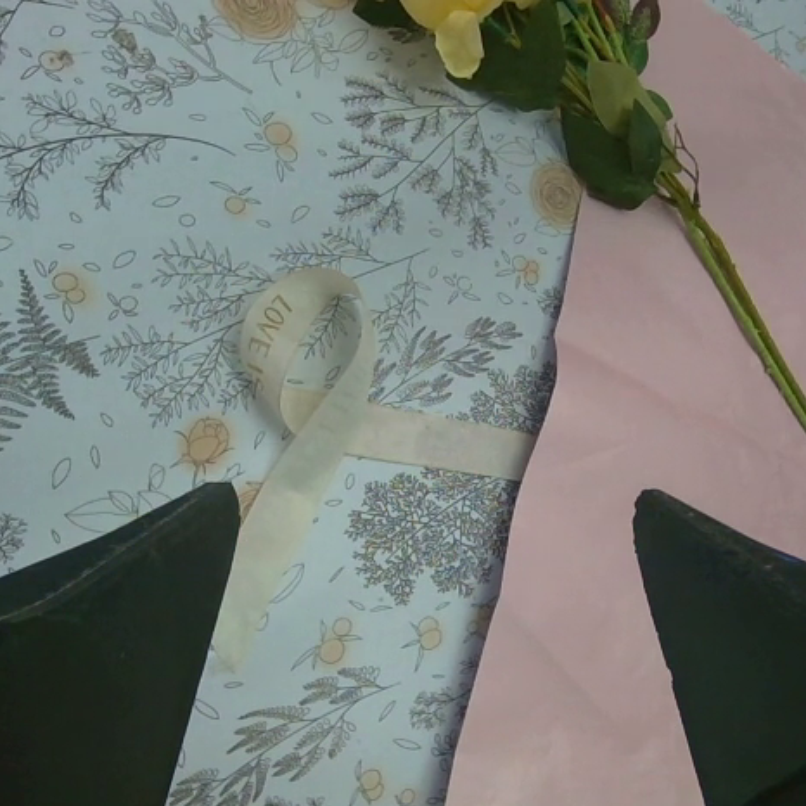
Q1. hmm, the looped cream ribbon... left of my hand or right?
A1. That's left.

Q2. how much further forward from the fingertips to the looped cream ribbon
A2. Still 10.8 cm.

